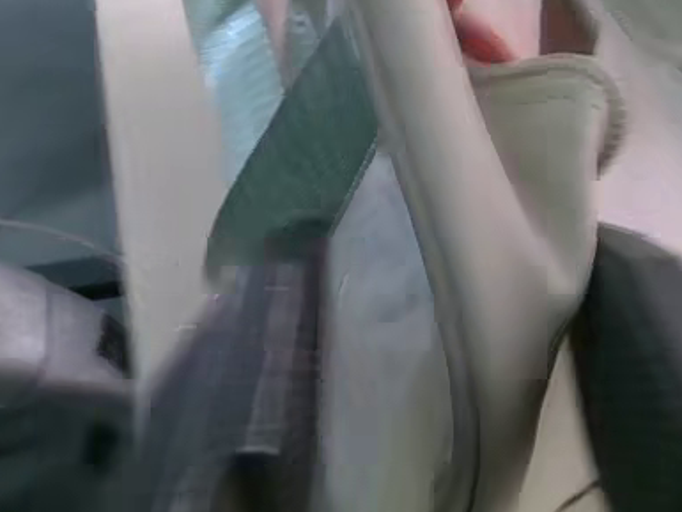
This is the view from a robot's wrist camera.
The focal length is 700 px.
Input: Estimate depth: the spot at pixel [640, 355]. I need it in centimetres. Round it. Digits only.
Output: 7
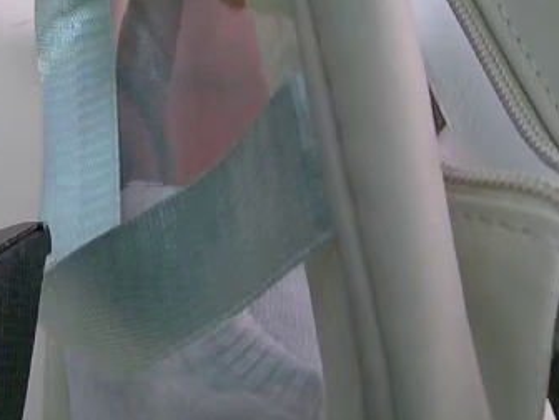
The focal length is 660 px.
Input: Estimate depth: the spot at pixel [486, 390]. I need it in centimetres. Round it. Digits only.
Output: 7
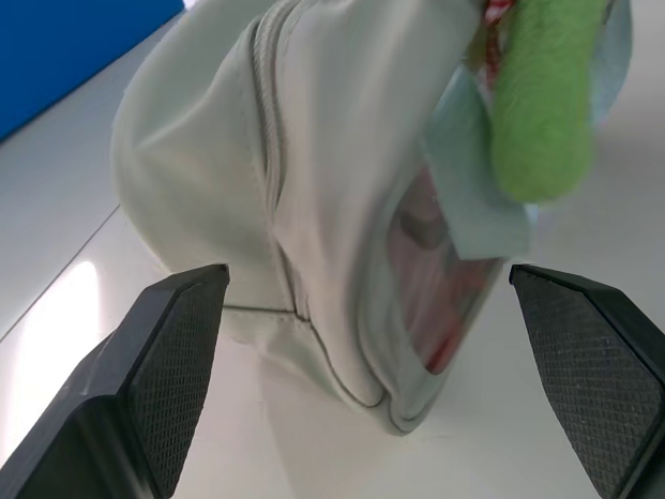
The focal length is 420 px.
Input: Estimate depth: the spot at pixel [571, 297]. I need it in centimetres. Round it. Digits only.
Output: 8
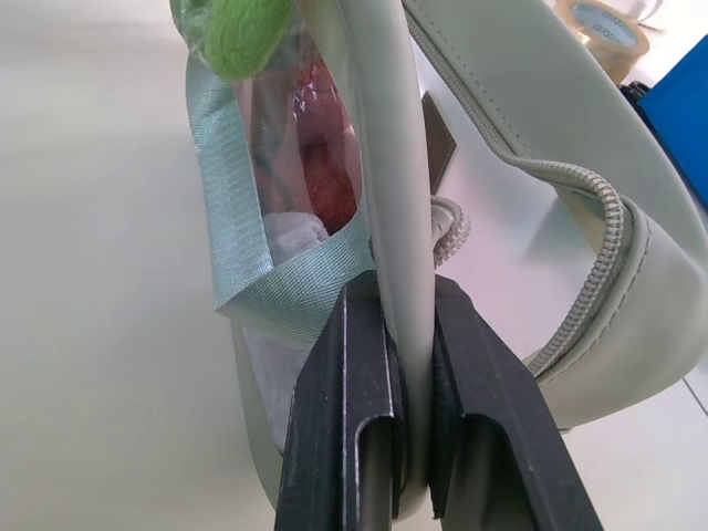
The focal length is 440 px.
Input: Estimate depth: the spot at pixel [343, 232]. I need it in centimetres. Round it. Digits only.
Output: 11
